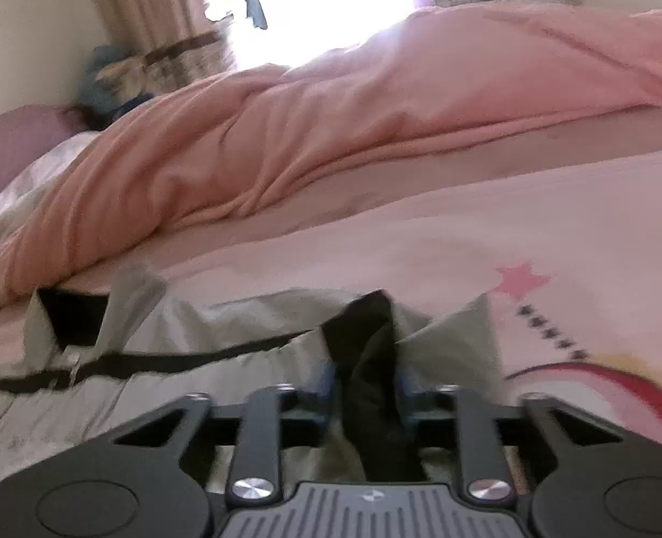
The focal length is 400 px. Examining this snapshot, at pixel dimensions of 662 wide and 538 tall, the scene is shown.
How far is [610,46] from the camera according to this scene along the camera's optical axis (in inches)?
14.44

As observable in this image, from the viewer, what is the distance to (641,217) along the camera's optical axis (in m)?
0.213

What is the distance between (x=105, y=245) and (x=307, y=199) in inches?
12.72

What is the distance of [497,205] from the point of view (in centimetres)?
28.2

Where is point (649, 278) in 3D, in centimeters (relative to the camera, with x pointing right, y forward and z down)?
(17.6, 17.2, 0.4)

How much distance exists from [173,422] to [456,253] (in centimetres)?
21.3

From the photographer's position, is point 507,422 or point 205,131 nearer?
point 507,422

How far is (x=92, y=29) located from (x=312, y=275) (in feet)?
9.268

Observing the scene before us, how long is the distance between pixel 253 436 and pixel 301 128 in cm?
46.3

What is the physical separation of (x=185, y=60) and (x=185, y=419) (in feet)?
7.352

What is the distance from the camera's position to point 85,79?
6.355 feet

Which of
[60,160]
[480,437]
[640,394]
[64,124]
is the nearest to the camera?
[480,437]

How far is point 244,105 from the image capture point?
1.720 ft

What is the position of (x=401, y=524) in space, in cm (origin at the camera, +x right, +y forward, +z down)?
(0.9, 4.8, 3.6)

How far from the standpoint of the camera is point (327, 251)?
0.307 m

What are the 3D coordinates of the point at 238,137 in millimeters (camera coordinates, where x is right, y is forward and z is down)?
(-124, 503, -172)

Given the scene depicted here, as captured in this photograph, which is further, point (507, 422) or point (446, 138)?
point (446, 138)

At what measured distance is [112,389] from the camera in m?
0.199

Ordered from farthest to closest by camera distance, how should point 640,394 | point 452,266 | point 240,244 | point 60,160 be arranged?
point 60,160 > point 240,244 > point 452,266 > point 640,394

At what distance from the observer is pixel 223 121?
0.518 m

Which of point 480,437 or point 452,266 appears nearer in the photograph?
point 480,437

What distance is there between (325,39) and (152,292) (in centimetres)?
276.5

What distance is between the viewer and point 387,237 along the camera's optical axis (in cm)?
29.5
